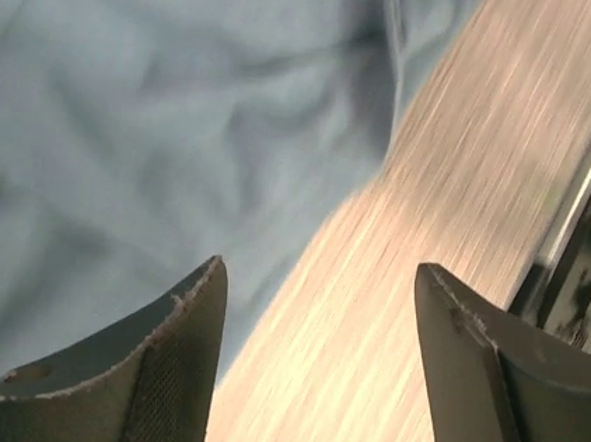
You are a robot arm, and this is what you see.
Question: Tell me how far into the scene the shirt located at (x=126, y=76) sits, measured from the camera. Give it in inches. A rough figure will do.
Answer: about 8 in

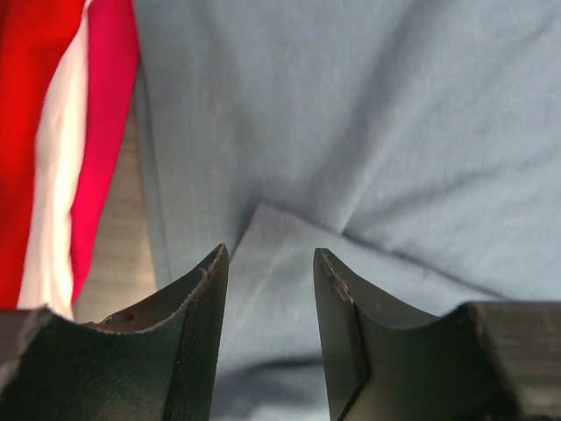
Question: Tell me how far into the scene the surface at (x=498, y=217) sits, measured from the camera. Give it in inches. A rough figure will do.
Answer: about 8 in

